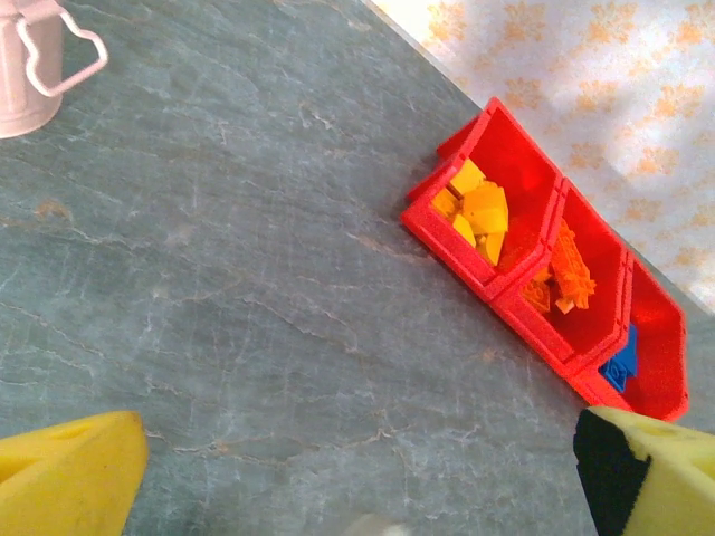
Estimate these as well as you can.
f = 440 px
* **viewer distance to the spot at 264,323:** 13 inches
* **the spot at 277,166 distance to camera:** 15 inches
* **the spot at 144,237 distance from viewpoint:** 12 inches
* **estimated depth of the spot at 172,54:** 14 inches
